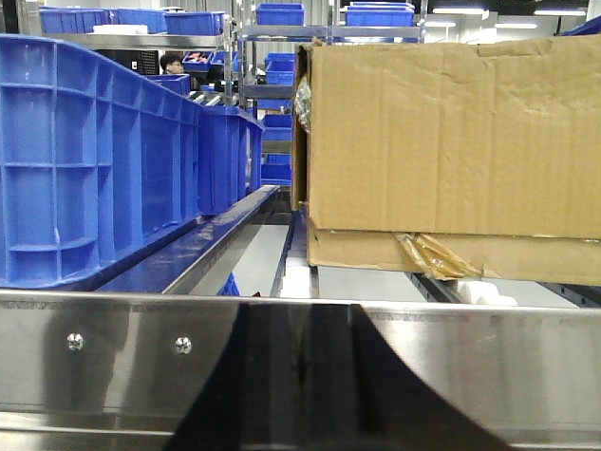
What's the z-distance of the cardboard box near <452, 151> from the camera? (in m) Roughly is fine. About 0.38 m.
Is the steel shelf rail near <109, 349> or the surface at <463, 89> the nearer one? The steel shelf rail near <109, 349>, by the look of it.
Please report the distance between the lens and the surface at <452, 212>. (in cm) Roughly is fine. The depth is 39 cm.
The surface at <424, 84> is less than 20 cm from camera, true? No
